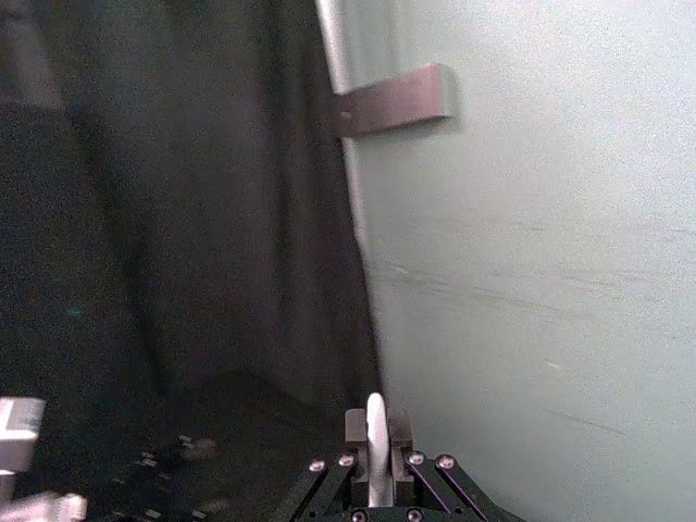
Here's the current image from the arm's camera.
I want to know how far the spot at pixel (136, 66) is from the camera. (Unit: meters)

0.763 m

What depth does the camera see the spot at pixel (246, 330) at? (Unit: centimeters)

96.1 cm

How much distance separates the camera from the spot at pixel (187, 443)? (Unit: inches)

19.1 in

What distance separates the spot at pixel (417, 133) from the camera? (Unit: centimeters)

81.7 cm

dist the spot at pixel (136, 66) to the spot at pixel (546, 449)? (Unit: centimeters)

101.8 cm

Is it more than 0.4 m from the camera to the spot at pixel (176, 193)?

yes

